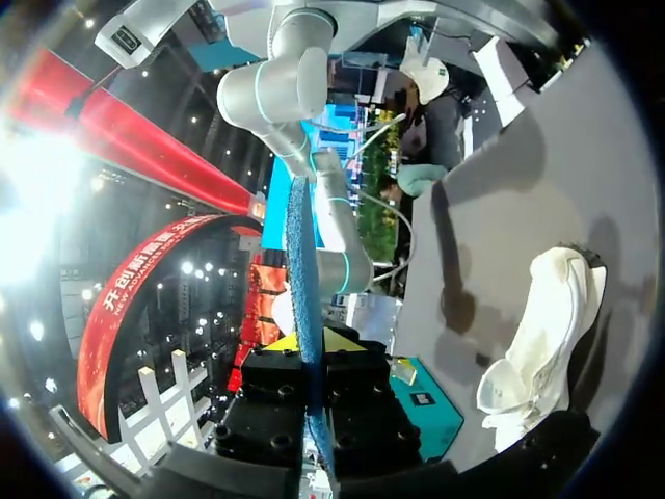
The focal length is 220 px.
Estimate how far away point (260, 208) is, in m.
7.286
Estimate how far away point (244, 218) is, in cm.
686.4
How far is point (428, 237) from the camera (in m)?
0.724
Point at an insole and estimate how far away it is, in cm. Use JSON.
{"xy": [300, 270], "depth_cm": 8.1}
